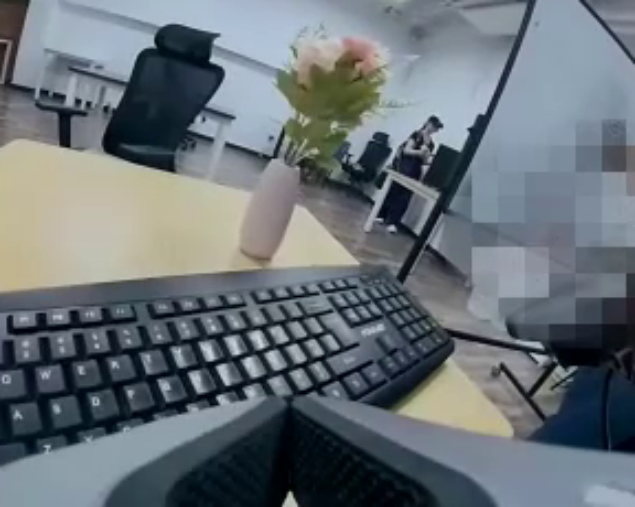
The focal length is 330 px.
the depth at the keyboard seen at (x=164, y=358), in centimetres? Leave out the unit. 20
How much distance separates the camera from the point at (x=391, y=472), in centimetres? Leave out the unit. 7
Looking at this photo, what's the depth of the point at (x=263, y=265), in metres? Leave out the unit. 0.44
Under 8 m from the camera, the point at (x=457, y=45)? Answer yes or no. Yes
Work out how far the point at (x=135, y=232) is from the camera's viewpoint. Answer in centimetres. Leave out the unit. 39
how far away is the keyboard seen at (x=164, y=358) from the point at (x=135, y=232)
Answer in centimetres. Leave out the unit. 25
